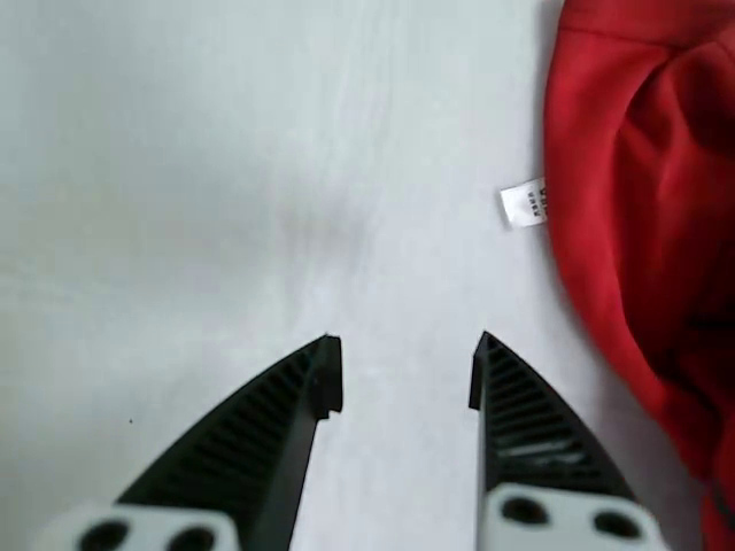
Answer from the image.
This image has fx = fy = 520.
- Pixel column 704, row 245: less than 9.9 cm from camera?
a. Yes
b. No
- b
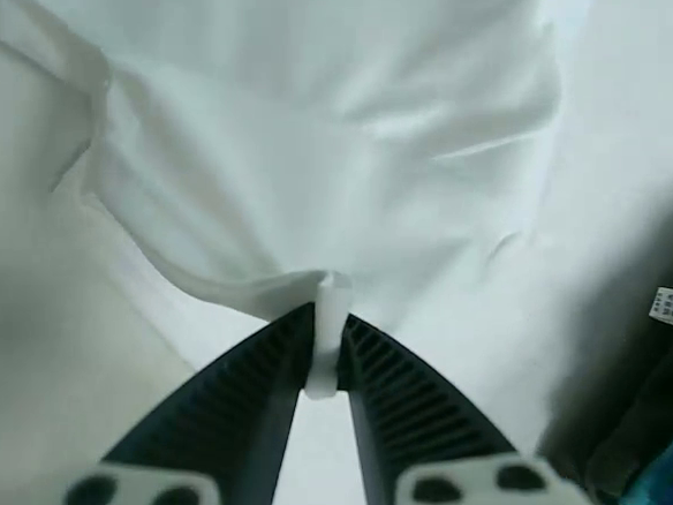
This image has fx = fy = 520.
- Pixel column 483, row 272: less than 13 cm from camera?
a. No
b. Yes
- a
